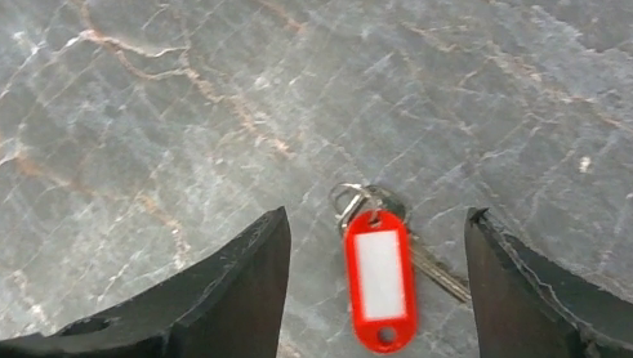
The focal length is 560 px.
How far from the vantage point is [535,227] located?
0.618 feet

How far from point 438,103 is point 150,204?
11.0cm

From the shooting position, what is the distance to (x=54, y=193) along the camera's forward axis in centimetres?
21.3

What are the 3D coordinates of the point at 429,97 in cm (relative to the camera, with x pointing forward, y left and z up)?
(19.7, -4.1, 3.0)

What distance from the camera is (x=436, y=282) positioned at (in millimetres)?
192

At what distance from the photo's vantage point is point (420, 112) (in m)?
0.20

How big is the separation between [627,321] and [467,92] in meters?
0.13

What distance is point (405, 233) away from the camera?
0.625ft

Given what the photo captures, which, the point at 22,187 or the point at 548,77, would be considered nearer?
the point at 548,77

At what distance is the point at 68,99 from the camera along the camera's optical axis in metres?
0.22

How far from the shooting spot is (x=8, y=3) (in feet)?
0.73

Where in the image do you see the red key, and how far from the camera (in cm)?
[378,277], 18.9 cm

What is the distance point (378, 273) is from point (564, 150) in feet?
0.26

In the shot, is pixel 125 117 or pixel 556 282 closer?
pixel 556 282

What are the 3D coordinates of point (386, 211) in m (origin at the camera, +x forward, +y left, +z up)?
(0.195, -0.025, -0.011)

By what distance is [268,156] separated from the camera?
0.20 metres

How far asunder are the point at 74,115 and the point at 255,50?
7.1cm

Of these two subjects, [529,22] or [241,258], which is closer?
[241,258]
